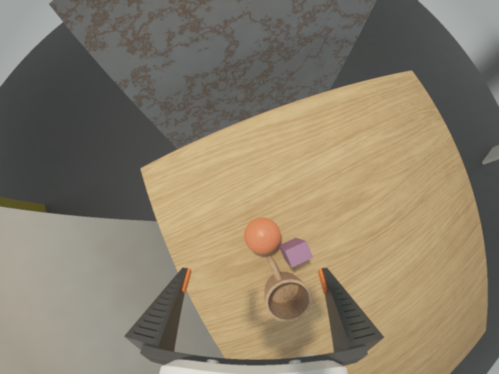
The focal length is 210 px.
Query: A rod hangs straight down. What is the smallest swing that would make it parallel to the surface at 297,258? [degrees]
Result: 90
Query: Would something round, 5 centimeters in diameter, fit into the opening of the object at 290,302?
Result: Yep
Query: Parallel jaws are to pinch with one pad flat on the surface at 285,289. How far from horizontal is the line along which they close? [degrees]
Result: 90
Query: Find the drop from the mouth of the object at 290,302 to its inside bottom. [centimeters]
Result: 7
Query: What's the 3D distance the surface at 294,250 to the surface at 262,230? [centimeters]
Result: 6
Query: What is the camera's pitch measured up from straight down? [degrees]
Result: 10
